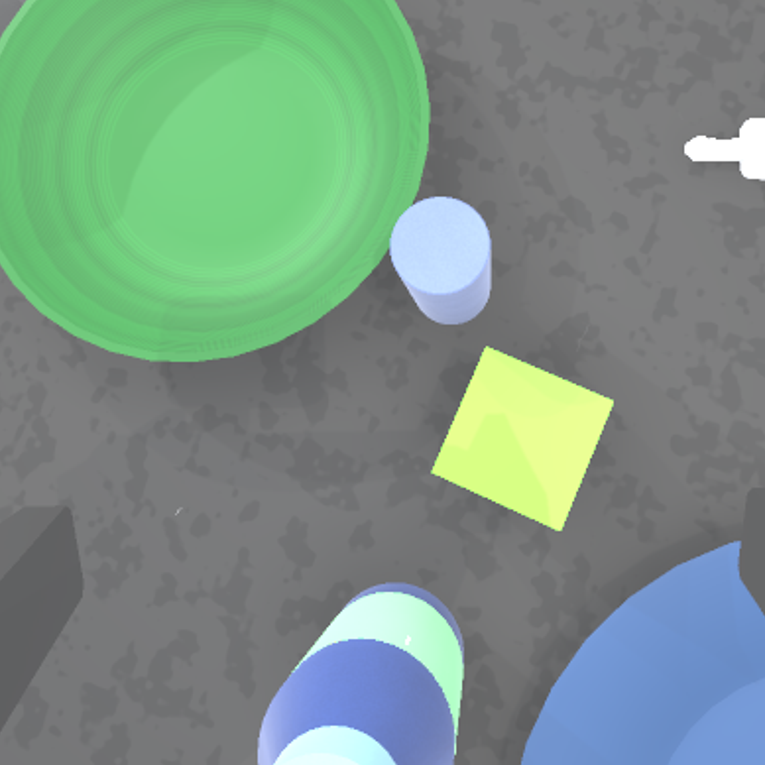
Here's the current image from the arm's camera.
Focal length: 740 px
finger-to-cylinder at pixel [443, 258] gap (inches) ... 4.6
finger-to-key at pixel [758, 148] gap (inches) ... 8.8
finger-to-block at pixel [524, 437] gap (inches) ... 4.9
